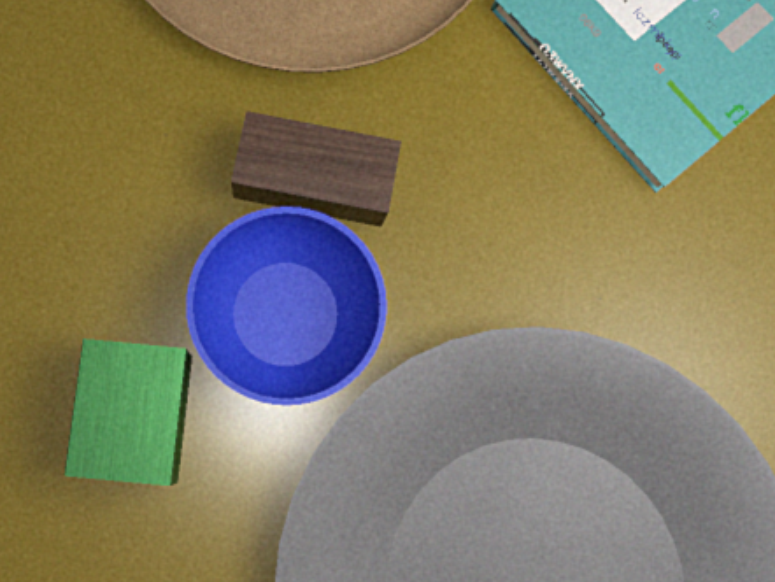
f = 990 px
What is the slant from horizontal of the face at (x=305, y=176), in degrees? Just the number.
0
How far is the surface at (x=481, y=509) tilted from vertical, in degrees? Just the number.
90
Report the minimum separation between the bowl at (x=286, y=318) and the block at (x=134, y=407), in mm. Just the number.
4
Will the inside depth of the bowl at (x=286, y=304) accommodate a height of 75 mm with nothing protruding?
No
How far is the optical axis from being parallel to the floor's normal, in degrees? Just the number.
11
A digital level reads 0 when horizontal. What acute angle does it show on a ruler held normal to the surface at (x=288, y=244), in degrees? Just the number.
41
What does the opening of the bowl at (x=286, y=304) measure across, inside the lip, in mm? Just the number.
87
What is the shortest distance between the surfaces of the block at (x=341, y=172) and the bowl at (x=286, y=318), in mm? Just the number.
7
